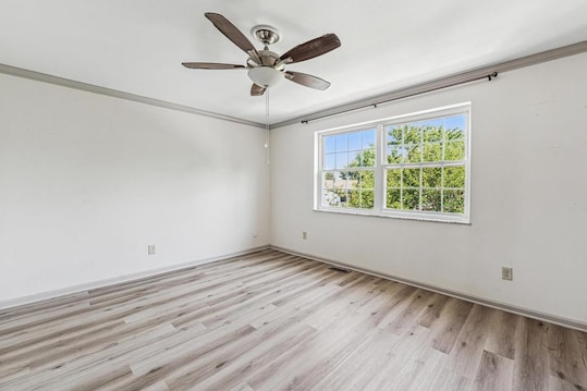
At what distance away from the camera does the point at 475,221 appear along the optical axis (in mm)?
2558

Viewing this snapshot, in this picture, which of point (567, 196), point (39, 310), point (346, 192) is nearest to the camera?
point (567, 196)

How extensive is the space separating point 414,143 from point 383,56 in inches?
50.4

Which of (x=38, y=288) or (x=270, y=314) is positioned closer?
(x=270, y=314)

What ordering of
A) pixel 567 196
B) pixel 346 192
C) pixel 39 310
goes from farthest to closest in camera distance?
1. pixel 346 192
2. pixel 39 310
3. pixel 567 196

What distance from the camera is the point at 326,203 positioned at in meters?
4.30

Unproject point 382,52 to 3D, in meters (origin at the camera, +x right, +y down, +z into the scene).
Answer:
(0.83, -1.31, 2.22)

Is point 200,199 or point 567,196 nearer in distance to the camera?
point 567,196

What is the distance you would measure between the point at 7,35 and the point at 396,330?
160 inches

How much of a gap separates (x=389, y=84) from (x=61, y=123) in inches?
150

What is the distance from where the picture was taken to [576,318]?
6.65 feet

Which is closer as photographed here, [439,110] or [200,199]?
[439,110]

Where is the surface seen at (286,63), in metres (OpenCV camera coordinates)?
(-0.04, -1.02, 1.93)

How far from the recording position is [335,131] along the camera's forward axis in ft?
13.2

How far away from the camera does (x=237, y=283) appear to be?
331cm

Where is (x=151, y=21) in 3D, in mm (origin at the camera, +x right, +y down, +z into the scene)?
(-1035, -1295, 1928)

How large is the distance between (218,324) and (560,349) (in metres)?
2.76

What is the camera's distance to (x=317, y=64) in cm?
245

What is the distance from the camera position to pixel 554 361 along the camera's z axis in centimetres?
169

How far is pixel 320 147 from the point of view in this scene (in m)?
4.31

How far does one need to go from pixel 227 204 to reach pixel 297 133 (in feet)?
5.73

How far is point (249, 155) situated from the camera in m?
4.73

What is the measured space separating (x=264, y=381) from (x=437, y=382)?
111cm
